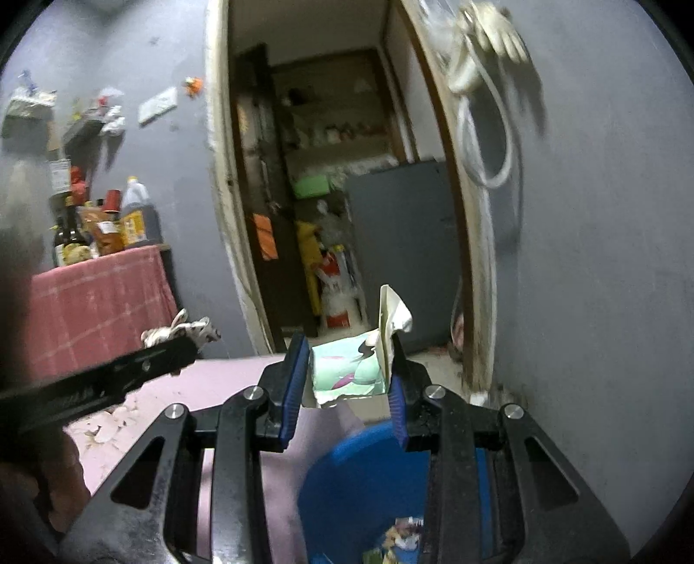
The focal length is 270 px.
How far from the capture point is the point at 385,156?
1.840 meters

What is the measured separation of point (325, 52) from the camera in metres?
1.574

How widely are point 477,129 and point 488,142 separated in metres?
0.047

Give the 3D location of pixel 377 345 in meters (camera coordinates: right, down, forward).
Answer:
(0.016, 0.031, 0.117)

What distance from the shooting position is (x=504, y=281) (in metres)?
0.702

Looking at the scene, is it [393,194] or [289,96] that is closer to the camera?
[393,194]

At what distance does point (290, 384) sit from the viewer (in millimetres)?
84

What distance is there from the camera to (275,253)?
4.997ft

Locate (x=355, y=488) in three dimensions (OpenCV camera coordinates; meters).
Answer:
(0.019, 0.301, 0.289)

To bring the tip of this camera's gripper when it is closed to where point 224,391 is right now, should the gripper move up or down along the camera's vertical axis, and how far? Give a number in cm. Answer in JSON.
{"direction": "down", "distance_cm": 12.3}

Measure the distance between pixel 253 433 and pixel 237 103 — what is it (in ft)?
3.266

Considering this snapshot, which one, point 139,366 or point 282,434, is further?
point 139,366

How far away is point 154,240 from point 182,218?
11.6 cm

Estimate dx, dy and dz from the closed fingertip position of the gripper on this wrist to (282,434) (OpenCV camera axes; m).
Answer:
(-0.018, 0.009, -0.064)

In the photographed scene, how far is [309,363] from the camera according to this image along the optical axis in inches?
4.65

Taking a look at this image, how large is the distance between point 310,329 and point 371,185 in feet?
3.195

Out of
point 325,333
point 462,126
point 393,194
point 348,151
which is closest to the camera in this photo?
point 462,126

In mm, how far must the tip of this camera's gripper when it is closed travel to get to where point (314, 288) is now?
1578

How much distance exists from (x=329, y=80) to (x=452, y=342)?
6.723 feet

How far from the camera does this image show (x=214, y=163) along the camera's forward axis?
0.669 meters

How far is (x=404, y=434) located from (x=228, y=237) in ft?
2.480

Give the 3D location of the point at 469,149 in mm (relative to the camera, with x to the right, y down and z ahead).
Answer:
(363, -360, 631)

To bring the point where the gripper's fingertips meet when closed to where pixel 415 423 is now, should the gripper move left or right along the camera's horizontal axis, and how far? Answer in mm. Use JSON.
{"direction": "right", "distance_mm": 21}

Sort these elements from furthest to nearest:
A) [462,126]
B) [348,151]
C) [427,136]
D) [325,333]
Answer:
[348,151] → [325,333] → [427,136] → [462,126]

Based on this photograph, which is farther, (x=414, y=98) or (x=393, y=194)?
(x=414, y=98)

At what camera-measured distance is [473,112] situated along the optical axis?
586mm

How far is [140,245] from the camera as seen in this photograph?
0.632 metres
